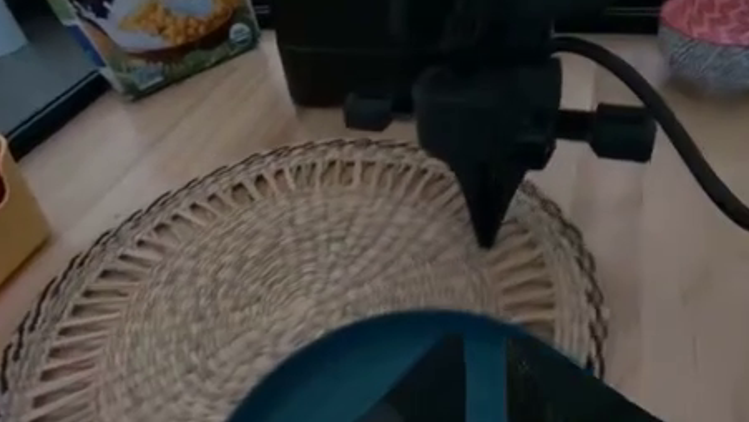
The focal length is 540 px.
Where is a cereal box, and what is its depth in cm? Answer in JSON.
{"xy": [158, 19], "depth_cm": 55.4}
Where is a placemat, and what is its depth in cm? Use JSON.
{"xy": [313, 240], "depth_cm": 38.9}
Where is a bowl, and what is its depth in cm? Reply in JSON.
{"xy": [733, 30], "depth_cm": 45.2}
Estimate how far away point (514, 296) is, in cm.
33.6
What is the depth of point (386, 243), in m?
0.379
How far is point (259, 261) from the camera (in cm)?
38.0
